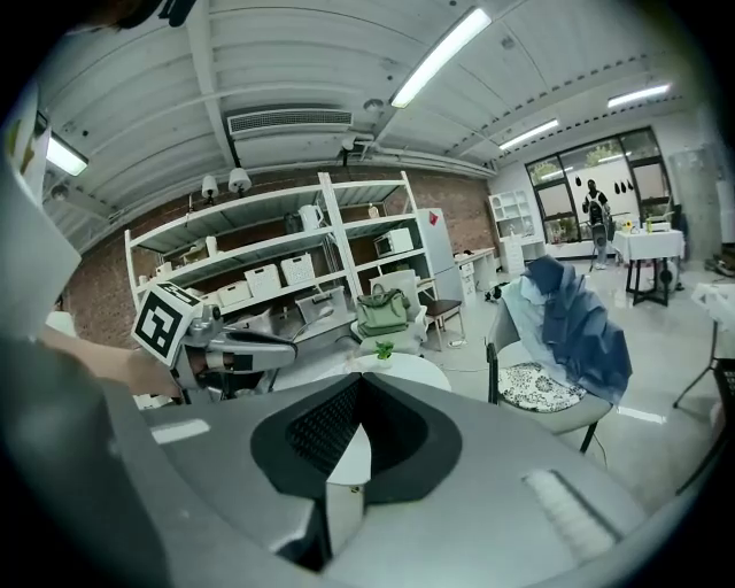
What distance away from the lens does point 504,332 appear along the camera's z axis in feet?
2.012

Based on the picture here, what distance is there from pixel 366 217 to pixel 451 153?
99.37 inches

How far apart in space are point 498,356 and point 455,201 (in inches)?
124.32

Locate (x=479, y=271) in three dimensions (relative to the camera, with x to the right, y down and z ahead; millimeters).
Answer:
(2016, -314, 2742)

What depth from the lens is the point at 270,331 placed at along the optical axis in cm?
130.8

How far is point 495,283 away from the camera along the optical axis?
275.2cm

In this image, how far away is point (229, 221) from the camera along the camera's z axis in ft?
4.655

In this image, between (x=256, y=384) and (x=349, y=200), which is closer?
(x=256, y=384)

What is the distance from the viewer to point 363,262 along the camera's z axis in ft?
7.428

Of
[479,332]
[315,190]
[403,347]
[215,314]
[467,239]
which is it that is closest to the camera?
[215,314]

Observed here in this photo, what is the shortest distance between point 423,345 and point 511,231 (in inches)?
148.75

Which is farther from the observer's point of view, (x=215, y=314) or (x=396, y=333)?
(x=396, y=333)

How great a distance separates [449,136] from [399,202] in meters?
1.647

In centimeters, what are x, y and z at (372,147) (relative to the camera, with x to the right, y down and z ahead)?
(9.9, -190.4, 195.2)

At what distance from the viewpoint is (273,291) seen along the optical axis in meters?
1.326

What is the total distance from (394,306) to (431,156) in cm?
265.2

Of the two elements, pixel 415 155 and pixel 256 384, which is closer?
pixel 256 384

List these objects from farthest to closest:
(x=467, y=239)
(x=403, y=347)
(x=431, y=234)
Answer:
(x=467, y=239) > (x=431, y=234) > (x=403, y=347)

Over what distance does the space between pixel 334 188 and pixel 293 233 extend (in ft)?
1.952

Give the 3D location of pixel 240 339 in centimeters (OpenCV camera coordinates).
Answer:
(-17.0, 6.8, 20.2)

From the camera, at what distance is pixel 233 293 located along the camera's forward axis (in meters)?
1.189

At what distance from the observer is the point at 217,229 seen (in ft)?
4.827

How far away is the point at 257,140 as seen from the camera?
1250 millimetres
